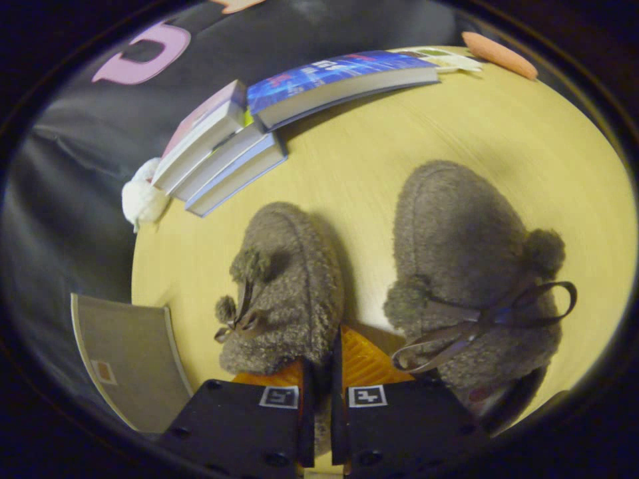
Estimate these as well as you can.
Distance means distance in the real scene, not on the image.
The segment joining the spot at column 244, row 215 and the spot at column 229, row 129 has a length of 118 mm.
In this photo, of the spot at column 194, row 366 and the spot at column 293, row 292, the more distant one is the spot at column 194, row 366.
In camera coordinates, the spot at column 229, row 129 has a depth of 199 mm.
